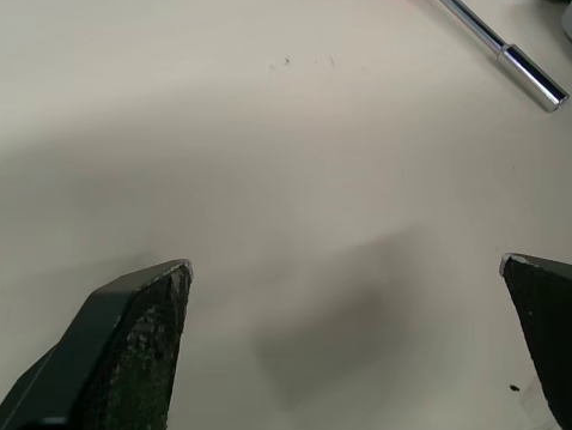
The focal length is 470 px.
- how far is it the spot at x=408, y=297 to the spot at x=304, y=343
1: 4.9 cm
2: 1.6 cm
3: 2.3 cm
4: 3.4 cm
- 4
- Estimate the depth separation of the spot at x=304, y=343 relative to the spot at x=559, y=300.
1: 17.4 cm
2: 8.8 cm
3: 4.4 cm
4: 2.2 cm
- 3
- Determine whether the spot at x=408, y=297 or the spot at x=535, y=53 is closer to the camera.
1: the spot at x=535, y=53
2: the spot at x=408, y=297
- 2
